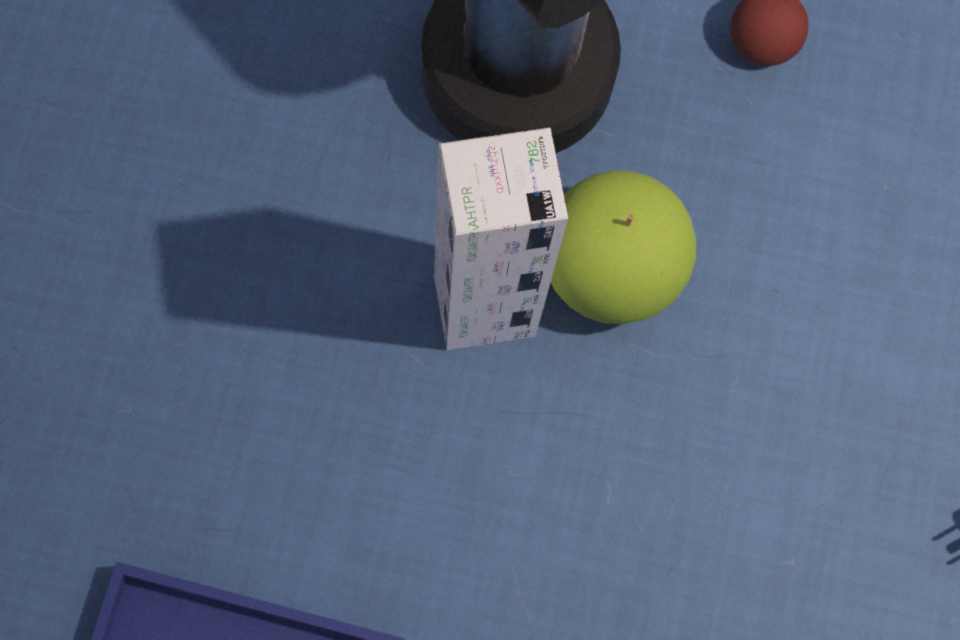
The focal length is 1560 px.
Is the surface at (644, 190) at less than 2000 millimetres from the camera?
yes

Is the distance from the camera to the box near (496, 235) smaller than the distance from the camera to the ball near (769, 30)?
yes

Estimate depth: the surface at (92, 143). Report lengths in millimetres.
793 millimetres

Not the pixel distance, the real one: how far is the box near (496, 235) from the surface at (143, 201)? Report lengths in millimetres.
250 millimetres

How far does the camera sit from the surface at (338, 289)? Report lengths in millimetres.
777 millimetres

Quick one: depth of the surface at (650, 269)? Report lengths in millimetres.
720 millimetres

